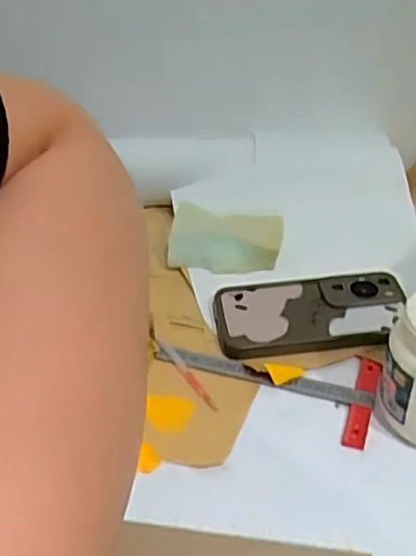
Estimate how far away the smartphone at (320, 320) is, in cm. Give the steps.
Edge pixels: (215, 320), (405, 299)
Actual span parallel to the image plane ~ 16.1 cm
Span in the image = sqrt((405 - 215)**2 + (320 - 299)**2) = 191 px
Focal length ~ 640 px
Depth = focal length * actual span / span in the image = 640 * 16.1 / 191 = 53.9 cm
